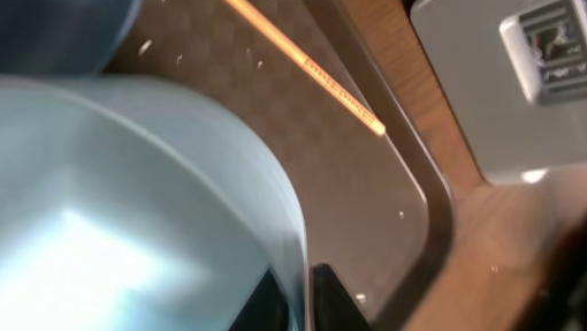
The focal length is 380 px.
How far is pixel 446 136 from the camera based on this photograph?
0.29m

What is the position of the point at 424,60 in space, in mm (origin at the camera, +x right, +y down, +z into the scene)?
(100, -80, 283)

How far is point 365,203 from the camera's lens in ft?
0.81

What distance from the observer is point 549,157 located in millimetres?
258

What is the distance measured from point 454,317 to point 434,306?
0.02m

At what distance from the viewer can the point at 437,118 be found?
0.29 meters

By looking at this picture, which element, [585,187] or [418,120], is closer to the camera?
[418,120]

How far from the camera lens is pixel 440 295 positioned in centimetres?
28.3

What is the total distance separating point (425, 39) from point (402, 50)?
0.080 ft

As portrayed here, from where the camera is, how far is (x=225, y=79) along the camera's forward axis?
20.4 cm

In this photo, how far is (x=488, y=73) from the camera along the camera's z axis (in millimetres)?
258

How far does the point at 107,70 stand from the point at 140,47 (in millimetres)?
20

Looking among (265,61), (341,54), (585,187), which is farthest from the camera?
(585,187)

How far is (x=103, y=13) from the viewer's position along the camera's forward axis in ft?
0.49

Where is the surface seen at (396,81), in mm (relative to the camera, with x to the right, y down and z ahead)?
(74, -61, 267)

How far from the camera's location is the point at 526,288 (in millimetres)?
336

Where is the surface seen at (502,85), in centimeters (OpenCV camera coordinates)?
(14.6, -5.5, 25.6)

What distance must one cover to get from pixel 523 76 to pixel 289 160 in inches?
6.56

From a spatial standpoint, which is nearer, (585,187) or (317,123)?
(317,123)

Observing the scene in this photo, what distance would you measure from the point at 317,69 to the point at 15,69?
0.15 metres

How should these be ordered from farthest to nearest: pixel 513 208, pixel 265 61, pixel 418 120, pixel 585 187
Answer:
pixel 585 187, pixel 513 208, pixel 418 120, pixel 265 61

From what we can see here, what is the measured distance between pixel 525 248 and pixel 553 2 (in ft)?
0.72
